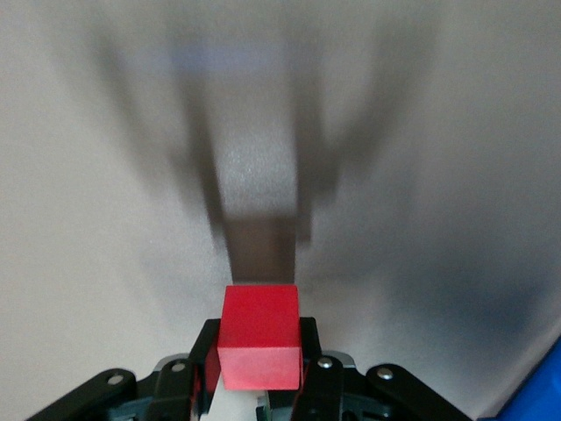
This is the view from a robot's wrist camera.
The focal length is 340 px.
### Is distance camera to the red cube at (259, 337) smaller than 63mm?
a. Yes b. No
b

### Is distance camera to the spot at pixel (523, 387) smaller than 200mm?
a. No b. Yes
a

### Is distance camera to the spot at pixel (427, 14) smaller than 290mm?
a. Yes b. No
a

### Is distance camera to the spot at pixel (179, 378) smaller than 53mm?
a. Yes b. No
b

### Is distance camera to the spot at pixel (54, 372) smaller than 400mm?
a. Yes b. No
a

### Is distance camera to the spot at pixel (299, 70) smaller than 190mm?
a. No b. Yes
b

